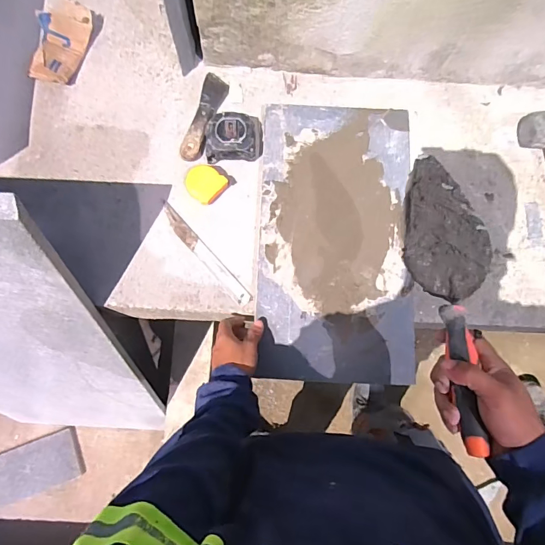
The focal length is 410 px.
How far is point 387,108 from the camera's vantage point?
727 millimetres

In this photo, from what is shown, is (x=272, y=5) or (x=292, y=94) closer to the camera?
(x=272, y=5)

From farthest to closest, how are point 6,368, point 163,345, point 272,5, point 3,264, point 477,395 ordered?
point 163,345, point 6,368, point 272,5, point 3,264, point 477,395

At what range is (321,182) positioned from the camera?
692mm

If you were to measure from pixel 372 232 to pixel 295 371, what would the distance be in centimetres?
25.8

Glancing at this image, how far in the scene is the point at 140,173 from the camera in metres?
0.713

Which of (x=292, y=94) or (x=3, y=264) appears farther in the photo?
(x=292, y=94)

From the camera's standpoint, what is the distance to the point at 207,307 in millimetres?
667

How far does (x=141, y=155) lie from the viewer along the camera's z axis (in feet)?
2.374

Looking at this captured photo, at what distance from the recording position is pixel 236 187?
2.324 ft

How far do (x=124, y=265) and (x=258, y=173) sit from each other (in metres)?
0.272

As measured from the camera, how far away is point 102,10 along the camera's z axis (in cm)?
79.6

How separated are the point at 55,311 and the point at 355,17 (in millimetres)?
645

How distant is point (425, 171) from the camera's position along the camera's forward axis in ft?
1.498

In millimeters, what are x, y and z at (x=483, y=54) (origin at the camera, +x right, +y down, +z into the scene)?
(346, -359, 676)

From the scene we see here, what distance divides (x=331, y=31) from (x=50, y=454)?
1319 millimetres

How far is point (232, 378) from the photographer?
52.8 cm

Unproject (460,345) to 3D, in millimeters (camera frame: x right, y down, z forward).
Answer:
(186, 72, 408)

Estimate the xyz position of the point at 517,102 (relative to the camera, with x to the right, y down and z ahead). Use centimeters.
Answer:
(44.7, -31.0, 74.8)

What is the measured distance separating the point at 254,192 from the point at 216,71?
0.245 m

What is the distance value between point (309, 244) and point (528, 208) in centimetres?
38.9

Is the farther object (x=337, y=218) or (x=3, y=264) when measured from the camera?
(x=337, y=218)

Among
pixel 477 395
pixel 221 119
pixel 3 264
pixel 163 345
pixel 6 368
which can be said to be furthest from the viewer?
pixel 163 345
